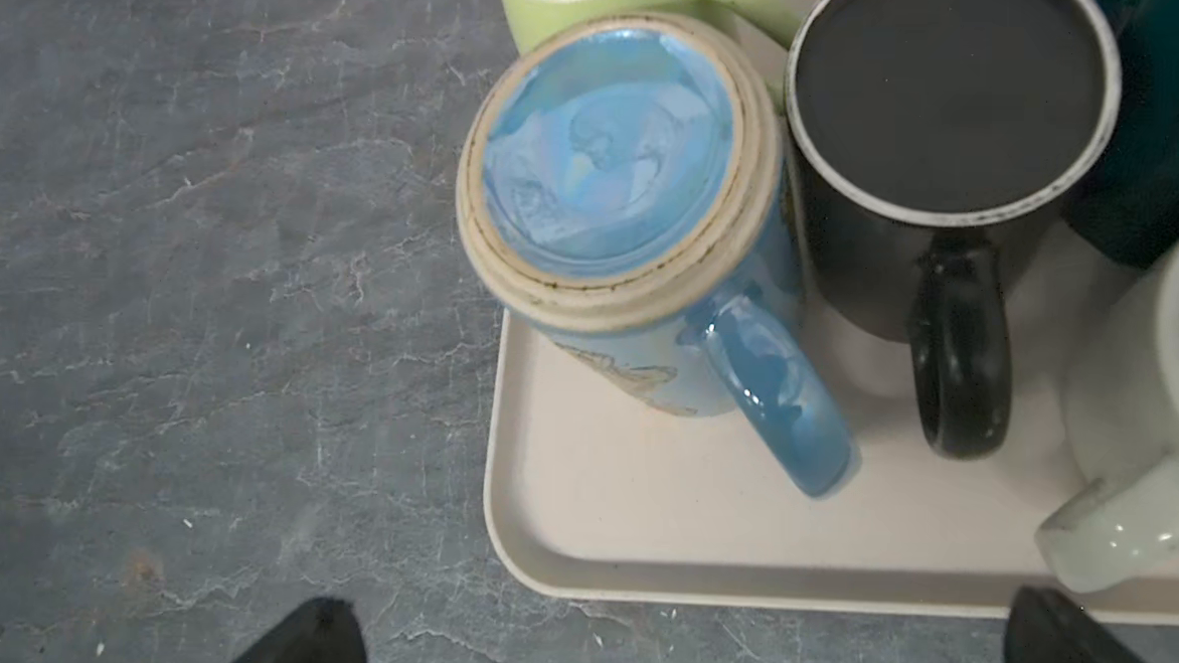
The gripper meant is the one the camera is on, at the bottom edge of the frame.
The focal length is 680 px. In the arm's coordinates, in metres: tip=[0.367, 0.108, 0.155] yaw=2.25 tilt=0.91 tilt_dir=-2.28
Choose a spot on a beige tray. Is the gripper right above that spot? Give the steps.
Beige tray: pixel (676, 530)
Where the gripper would land: (783, 595)
Gap right in the image ≈ -0.038 m
Gap up in the image ≈ 0.019 m
Image right, in the arm's axes = (cos(yaw), sin(yaw)) = (cos(2.25), sin(2.25)) = (-0.628, 0.778)
Image up, in the arm's axes = (-sin(yaw), cos(yaw)) = (-0.778, -0.628)
Move = gap right * image right + gap up * image up = -0.038 * (-0.628, 0.778) + 0.019 * (-0.778, -0.628) = (0.009, -0.041) m
New position = tip + move = (0.367, 0.108) + (0.009, -0.041) = (0.376, 0.067) m
Length of the move = sqrt(0.009^2 + (-0.041)^2) = 0.042 m
Lined up (within 0.02 m)? 0.042 >= 0.02, so no
